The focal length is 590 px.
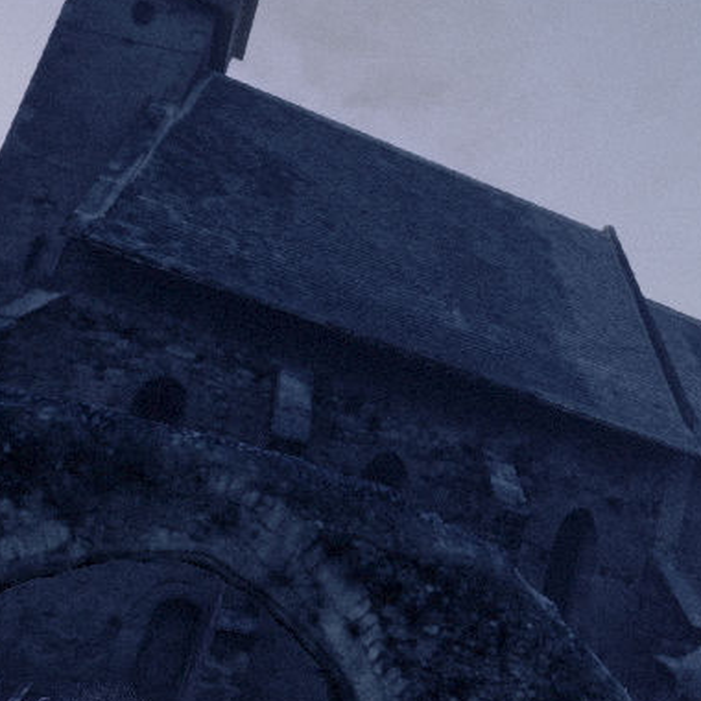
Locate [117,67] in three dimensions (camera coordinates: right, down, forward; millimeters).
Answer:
(-5197, -6294, 12554)

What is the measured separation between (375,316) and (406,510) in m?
5.44

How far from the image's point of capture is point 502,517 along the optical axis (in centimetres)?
1068

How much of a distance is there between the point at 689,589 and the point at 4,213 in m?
15.8

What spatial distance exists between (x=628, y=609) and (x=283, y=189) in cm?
1137

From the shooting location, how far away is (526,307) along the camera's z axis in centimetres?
1398

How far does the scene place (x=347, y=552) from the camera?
20.9ft

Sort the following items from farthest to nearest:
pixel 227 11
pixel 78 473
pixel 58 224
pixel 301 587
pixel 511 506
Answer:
1. pixel 227 11
2. pixel 58 224
3. pixel 511 506
4. pixel 301 587
5. pixel 78 473

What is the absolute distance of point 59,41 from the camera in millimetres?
12219

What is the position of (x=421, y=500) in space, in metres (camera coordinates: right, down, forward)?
(1.31, 2.83, 11.42)

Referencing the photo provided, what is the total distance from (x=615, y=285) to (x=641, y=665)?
909 cm

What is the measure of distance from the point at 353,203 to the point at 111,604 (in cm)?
950

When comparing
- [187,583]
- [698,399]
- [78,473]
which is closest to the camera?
[78,473]

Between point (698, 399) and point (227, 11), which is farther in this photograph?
point (698, 399)

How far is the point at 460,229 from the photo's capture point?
1495cm

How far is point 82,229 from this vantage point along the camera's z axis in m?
9.27

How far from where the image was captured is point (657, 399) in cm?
1380

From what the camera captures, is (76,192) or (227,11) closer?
(76,192)

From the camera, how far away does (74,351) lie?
9.71 m

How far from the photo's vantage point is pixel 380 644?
643 centimetres

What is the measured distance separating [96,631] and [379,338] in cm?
681

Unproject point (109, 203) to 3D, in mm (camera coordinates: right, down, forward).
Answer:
(-4290, -2612, 10125)

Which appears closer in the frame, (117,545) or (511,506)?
(117,545)
